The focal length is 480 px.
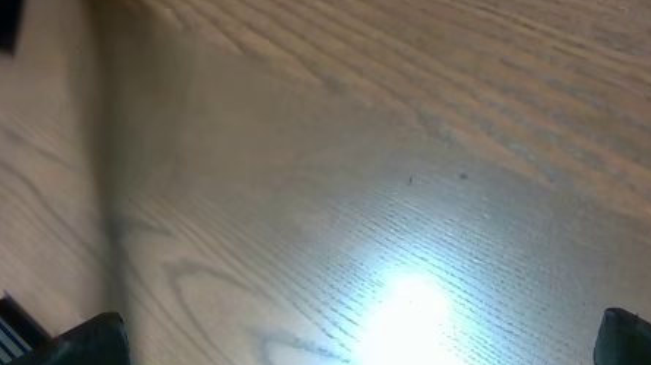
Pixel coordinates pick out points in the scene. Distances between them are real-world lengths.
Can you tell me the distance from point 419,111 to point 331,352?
0.20m

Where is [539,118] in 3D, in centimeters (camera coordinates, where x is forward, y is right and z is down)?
(29.1, 13.6, -4.0)

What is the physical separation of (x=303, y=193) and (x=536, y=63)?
0.20 meters

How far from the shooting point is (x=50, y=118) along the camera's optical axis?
546 millimetres

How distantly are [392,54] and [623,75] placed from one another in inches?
5.88

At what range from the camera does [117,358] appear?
9.7cm

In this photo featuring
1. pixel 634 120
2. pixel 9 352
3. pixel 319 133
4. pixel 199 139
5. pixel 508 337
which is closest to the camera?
pixel 634 120

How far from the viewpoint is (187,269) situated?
0.45m

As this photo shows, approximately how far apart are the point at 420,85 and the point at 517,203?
104 millimetres

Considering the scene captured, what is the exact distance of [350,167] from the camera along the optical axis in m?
0.36

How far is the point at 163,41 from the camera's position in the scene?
0.45 meters

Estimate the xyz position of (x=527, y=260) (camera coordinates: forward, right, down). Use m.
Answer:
(0.299, 0.131, 0.051)

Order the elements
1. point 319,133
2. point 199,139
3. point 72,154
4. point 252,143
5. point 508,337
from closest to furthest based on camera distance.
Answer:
point 508,337, point 319,133, point 252,143, point 199,139, point 72,154

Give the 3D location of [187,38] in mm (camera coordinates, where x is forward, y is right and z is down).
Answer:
(437, -123, -131)

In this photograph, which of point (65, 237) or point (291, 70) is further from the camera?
point (65, 237)

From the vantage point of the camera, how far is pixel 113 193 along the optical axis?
1.635ft

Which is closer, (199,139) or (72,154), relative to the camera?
(199,139)

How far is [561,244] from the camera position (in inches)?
11.36

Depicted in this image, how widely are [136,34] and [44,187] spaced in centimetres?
22.0

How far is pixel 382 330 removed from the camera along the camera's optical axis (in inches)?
13.93

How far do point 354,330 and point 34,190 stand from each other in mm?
424

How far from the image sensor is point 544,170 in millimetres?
291

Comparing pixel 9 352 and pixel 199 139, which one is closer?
pixel 199 139
